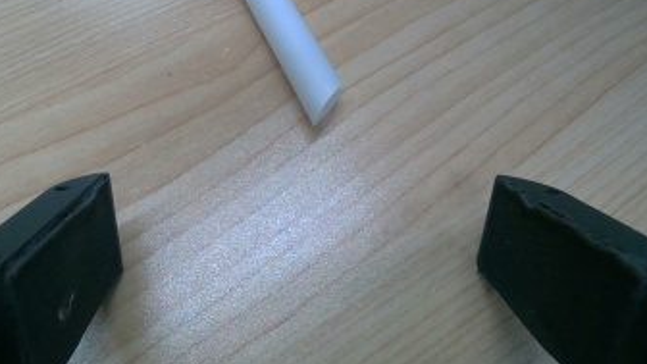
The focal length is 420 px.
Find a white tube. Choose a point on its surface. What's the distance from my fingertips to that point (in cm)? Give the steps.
Where the fingertips would meet: pixel (310, 209), depth ≈ 11.2 cm
White tube: pixel (295, 53), depth ≈ 11.6 cm
Ahead = object depth - fingertip depth = 11.6 - 11.2 = 0.4 cm
Right of the fingertips ≈ -0.4 cm
Down from the fingertips ≈ -4.4 cm
Straight-line distance = √(ahead² + right² + down²) = √(0.4² + (-0.4)² + (-4.4)²) = 4.4 cm
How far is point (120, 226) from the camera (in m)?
0.10
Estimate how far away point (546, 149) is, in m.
0.12
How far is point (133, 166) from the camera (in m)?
0.11
